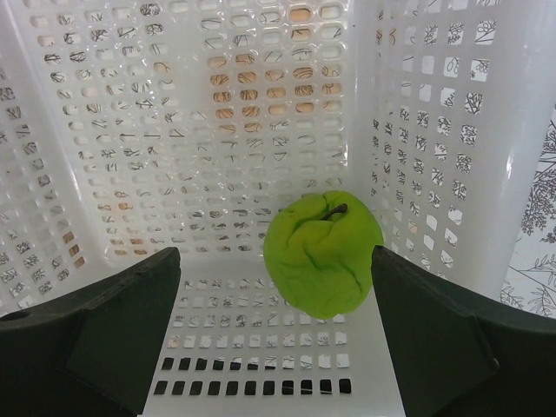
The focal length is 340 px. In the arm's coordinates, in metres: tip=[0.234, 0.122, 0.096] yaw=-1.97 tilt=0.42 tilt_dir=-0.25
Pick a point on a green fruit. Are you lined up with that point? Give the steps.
Green fruit: pixel (323, 252)
Going straight down, the gripper lands at: (281, 214)
Offset right in the picture ≈ 0.022 m
Offset up in the picture ≈ -0.008 m
Picture right, in the arm's axes = (cos(yaw), sin(yaw)) = (cos(-1.97), sin(-1.97)) = (-0.389, -0.921)
Picture up, in the arm's axes = (-sin(yaw), cos(yaw)) = (0.921, -0.389)
Move = offset right × picture right + offset up × picture up = 0.022 × (-0.389, -0.921) + (-0.008) × (0.921, -0.389) = (-0.016, -0.017) m
New position = tip + move = (0.234, 0.122) + (-0.016, -0.017) = (0.218, 0.105) m
Distance to move = √((-0.016)² + (-0.017)²) = 0.023 m
Lined up (within 0.02 m)? 0.023 ≥ 0.02, so no
